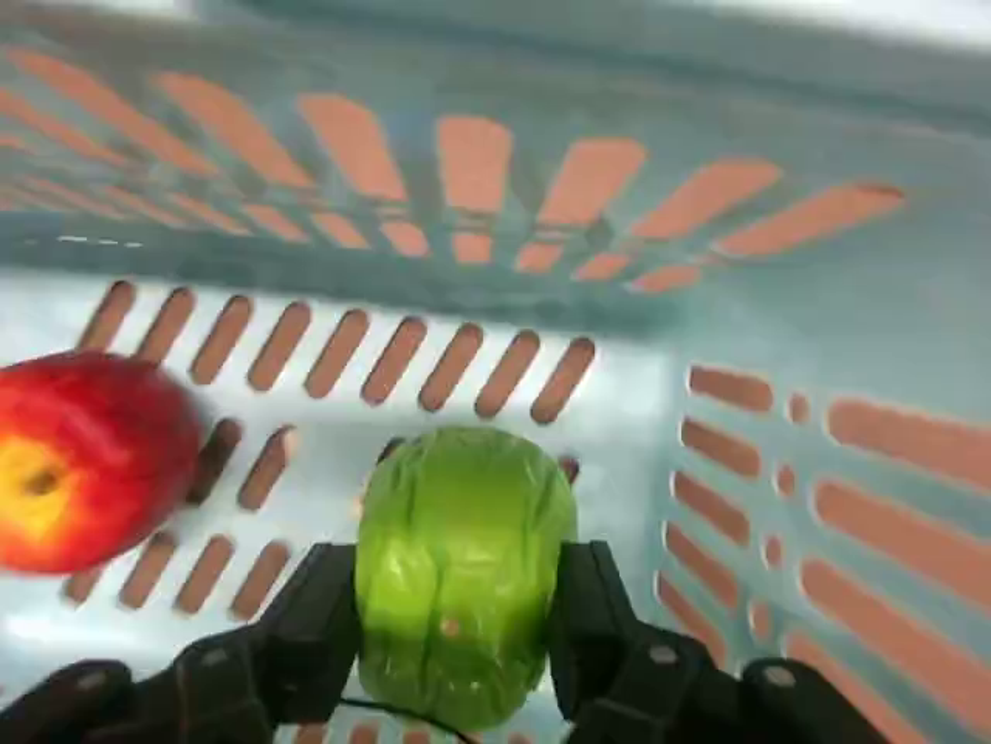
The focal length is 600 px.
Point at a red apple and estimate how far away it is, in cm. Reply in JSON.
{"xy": [98, 430], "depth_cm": 17.0}
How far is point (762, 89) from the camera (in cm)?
6.7
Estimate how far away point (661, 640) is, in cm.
10.1
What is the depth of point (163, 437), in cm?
18.8
